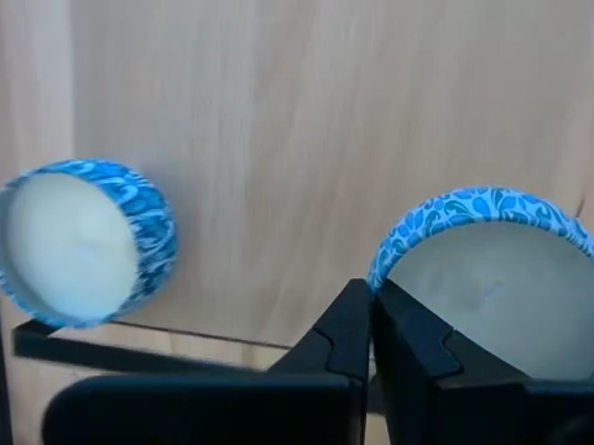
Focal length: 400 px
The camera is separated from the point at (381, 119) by 15.4 cm.
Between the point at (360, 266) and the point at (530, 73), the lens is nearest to the point at (360, 266).
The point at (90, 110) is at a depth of 17.2 cm.
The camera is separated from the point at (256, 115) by 16.2 cm.
